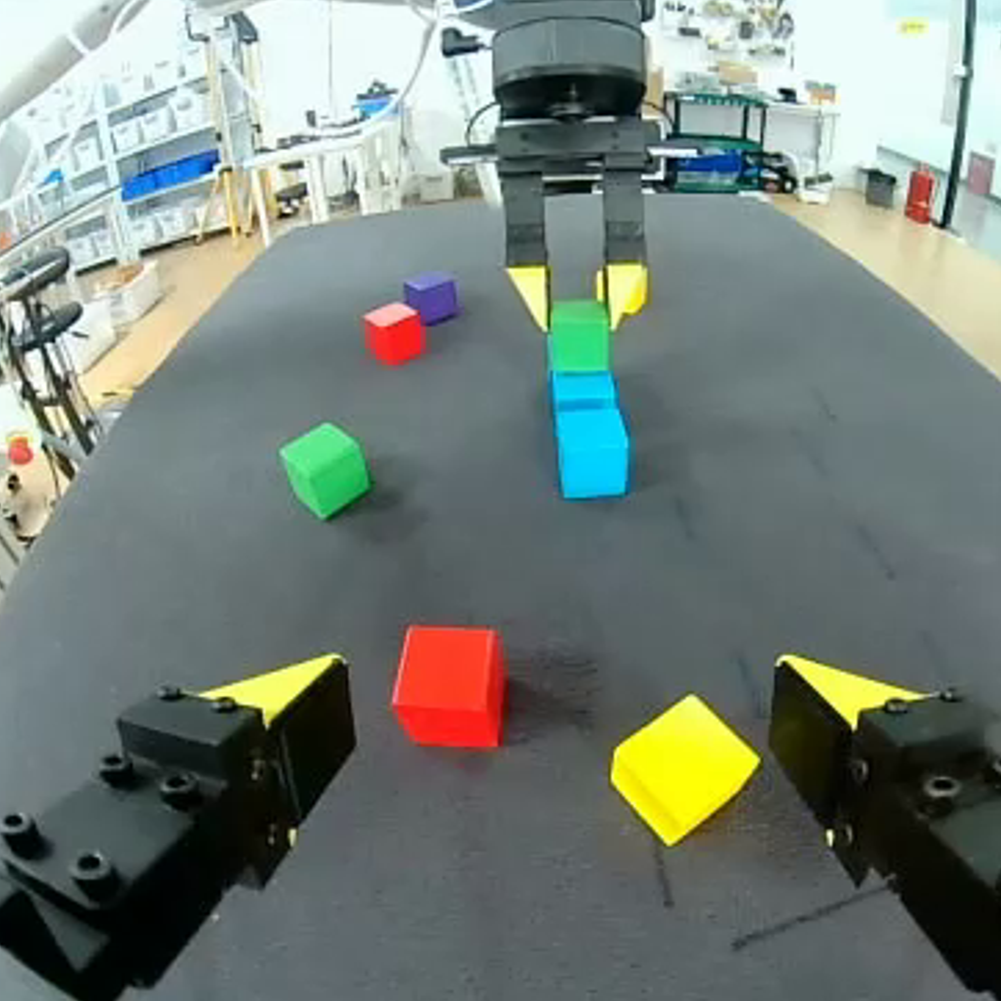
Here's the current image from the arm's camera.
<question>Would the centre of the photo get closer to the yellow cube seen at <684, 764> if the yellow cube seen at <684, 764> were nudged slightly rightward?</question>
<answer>no</answer>
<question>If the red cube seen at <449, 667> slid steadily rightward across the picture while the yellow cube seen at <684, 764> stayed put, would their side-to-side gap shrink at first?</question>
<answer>yes</answer>
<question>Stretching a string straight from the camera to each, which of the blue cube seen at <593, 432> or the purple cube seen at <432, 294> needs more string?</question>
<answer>the purple cube</answer>
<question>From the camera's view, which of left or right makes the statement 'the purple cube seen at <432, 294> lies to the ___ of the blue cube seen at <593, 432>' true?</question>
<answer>left</answer>
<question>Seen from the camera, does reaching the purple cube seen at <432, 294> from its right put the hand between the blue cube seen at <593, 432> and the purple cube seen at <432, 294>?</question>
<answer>yes</answer>
